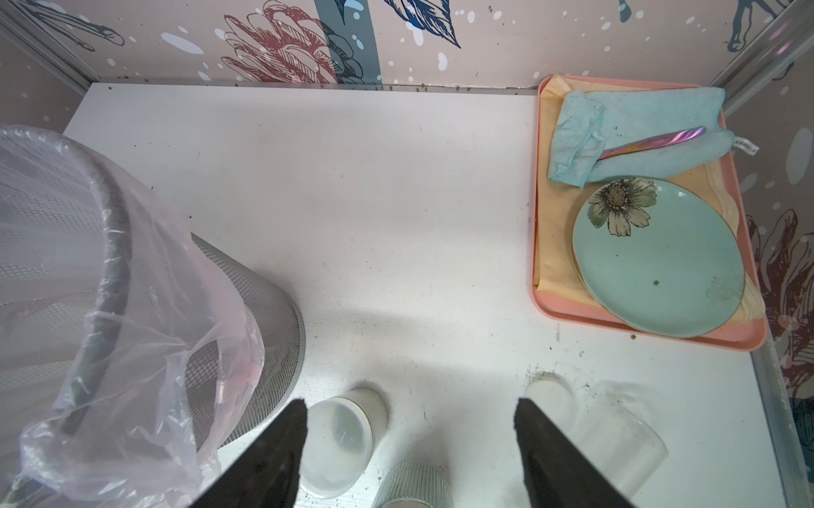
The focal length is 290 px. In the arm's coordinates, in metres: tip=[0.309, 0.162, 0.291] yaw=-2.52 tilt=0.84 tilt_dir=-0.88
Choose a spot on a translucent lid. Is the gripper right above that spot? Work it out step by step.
Translucent lid: at (337, 450)
Spot straight below the gripper: (424, 383)
Offset right in the image ≈ -0.067 m
Offset up in the image ≈ -0.042 m
Image right, in the arm's axes = (cos(yaw), sin(yaw)) = (cos(-2.52), sin(-2.52)) = (-0.813, -0.582)
Image up, in the arm's axes = (-sin(yaw), cos(yaw)) = (0.582, -0.813)
Move = offset right × image right + offset up × image up = -0.067 × (-0.813, -0.582) + (-0.042) × (0.582, -0.813) = (0.030, 0.073) m
Target = tip + move = (0.309, 0.162) + (0.030, 0.073) = (0.339, 0.235) m
Length of the move = √(0.030² + 0.073²) = 0.079 m
Lined up (within 0.02 m)? 0.079 ≥ 0.02, so no
